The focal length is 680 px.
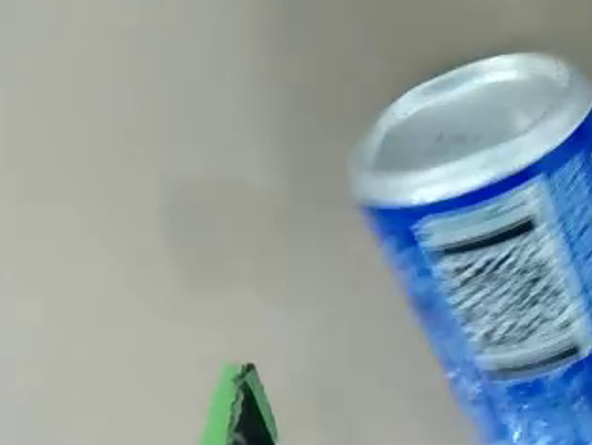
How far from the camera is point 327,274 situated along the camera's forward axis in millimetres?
187

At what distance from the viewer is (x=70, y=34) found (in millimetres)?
167

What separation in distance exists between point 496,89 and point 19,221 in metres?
0.15

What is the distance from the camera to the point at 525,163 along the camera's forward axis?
0.11 m

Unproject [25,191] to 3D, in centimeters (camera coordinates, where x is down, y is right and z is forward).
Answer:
(-0.8, -8.1, 19.4)

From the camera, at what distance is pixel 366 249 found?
0.18m

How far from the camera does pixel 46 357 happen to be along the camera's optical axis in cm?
22.8

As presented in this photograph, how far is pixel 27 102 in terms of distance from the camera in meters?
0.18

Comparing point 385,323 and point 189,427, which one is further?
point 189,427

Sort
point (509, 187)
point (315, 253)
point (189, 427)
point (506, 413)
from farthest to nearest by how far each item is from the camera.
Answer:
1. point (189, 427)
2. point (315, 253)
3. point (506, 413)
4. point (509, 187)

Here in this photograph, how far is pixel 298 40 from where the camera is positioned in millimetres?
156

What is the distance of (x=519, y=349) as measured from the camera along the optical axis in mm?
122

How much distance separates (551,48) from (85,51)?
11.6 centimetres

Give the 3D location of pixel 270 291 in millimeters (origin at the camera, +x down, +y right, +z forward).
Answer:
(20, -7, 193)

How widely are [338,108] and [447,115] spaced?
38 mm

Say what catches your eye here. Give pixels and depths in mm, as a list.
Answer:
- blue can (521, 278): 115 mm

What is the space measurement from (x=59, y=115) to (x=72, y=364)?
3.62 inches

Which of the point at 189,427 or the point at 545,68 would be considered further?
the point at 189,427
